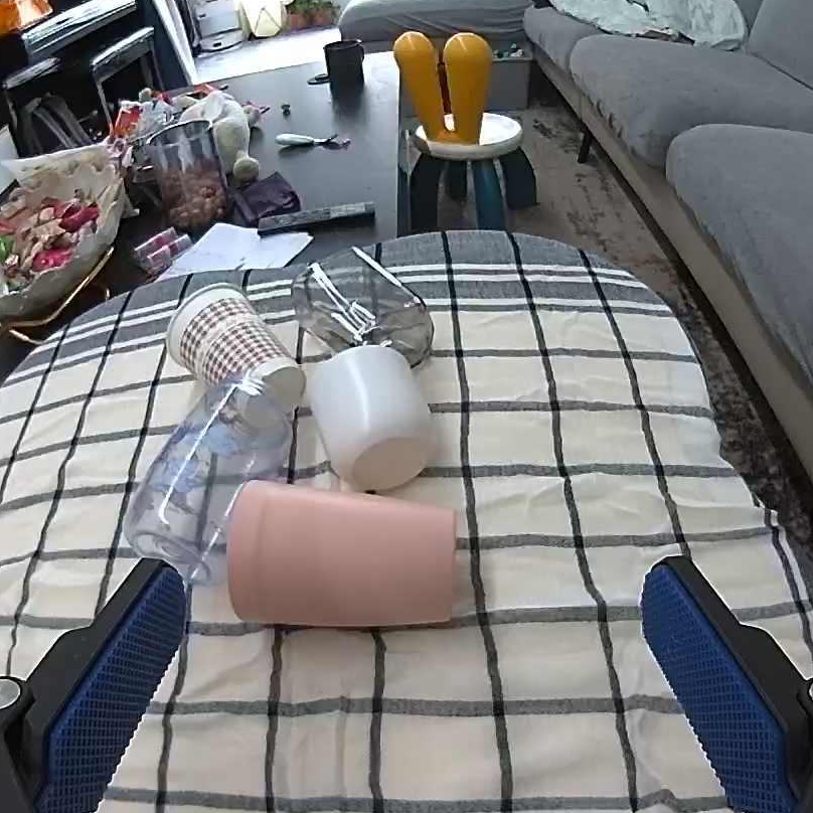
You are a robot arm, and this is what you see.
Looking at this picture, how long is the pink cup at (305, 554)? (in centimetres) Reply in plain English.
=> 10.7 centimetres, roughly.
Any idea how wide the pink cup at (305, 554) is? (in centimetres) Reply in plain English.
=> Best guess: 6.6 centimetres.
I'd like to know the width of the white cup at (366, 404). (in centimetres) Reply in plain English.
=> Around 6.3 centimetres, I'd say.
Seen from the camera, which is farther off, the white cup at (366, 404) or the checked cloth at (484, 809)? Reply in plain English.
=> The white cup, by depth.
